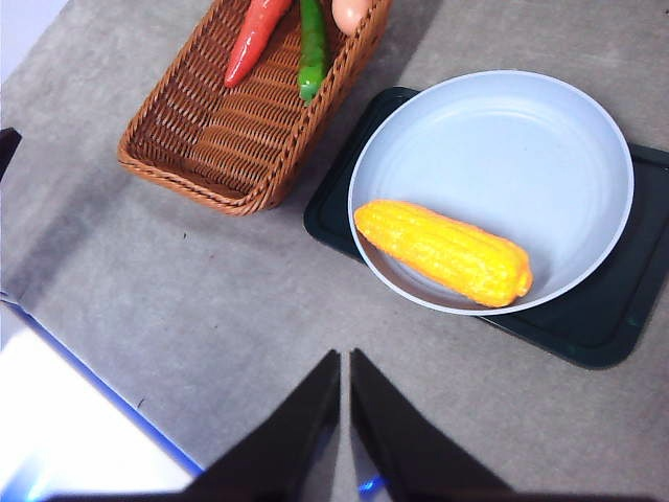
| orange-yellow corn pixel | (444, 252) |
| the brown wicker basket at (210, 146) camera depth (centimetres) | 48.1 |
| sensor-to-light-blue plate at (502, 137) distance (centimetres) | 37.5 |
| the flat black tray at (585, 325) camera range (centimetres) | 30.7 |
